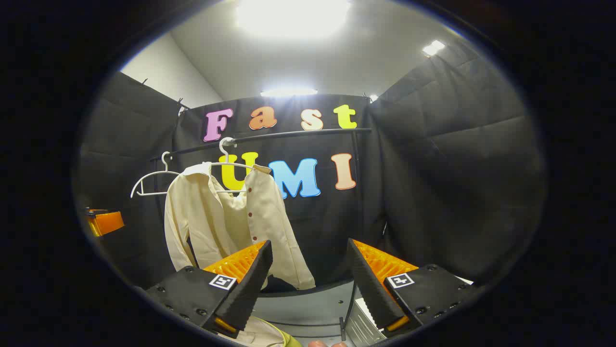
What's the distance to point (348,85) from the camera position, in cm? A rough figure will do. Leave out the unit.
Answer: 244
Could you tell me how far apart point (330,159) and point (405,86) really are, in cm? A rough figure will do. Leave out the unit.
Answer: 84
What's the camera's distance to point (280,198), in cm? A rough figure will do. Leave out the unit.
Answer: 55
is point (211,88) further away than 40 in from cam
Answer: yes
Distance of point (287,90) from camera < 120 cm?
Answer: no
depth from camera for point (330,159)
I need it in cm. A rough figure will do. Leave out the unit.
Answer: 112
